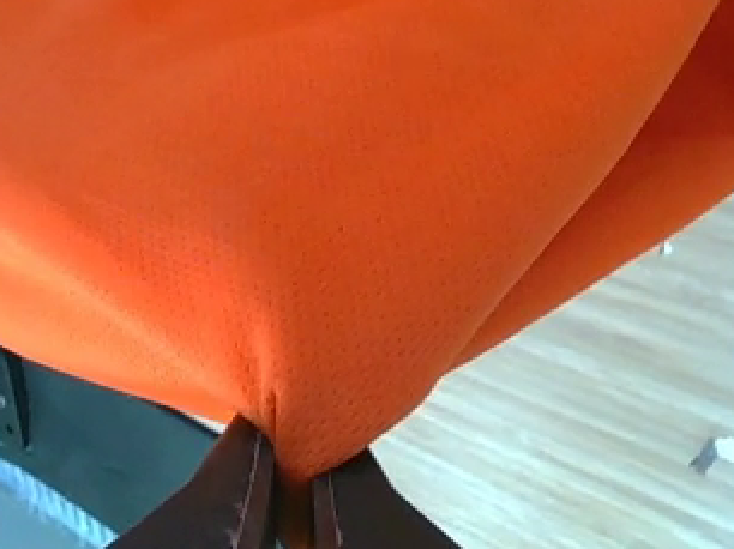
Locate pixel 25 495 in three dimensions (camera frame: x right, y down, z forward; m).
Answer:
(-0.206, 0.133, 0.550)

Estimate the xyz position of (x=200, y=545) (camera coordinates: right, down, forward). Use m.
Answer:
(-0.015, 0.025, 0.085)

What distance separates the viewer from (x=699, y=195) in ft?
0.69

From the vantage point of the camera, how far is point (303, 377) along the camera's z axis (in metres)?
0.12

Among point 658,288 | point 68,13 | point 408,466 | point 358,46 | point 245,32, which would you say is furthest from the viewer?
point 408,466

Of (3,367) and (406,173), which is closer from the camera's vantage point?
(406,173)

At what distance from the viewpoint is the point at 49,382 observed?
1.550 feet

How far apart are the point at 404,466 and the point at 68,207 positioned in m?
0.22

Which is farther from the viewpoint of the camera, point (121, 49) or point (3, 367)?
point (3, 367)

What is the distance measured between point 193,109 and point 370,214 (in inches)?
1.99

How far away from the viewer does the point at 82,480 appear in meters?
0.49

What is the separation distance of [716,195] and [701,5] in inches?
2.14

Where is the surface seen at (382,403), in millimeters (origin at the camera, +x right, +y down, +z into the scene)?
(2, 17, 122)

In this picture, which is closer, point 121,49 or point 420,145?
point 420,145

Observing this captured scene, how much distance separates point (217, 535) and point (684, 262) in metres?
0.19

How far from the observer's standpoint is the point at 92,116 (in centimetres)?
17.7

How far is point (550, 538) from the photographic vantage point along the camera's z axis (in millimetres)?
315

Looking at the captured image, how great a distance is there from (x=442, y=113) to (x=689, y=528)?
0.18 meters

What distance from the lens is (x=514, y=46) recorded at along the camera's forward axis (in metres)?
0.16

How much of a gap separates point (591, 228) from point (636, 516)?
5.16 inches

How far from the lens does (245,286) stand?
0.419ft

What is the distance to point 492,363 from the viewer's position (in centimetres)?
29.9

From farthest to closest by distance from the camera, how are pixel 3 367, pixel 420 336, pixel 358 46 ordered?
1. pixel 3 367
2. pixel 358 46
3. pixel 420 336
